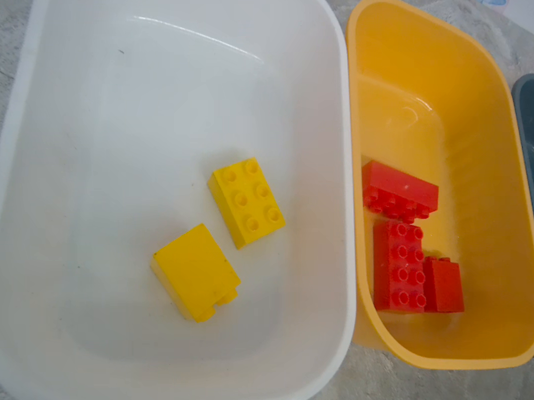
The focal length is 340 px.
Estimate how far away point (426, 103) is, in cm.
32.5
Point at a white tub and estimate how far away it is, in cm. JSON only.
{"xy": [3, 251], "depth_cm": 13.0}
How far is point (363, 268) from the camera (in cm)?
18.4
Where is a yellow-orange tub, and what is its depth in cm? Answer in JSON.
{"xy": [482, 70], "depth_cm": 28.7}
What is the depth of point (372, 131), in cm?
29.8
